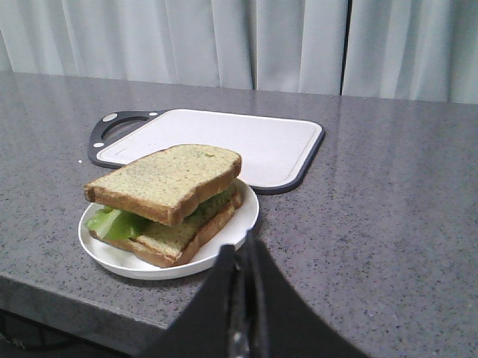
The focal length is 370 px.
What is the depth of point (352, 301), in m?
0.298
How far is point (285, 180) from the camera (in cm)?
46.2
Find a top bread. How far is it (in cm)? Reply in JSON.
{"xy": [161, 186], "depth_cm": 33.9}
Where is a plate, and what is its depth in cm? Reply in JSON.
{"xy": [120, 261], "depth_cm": 34.6}
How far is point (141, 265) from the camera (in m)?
0.341
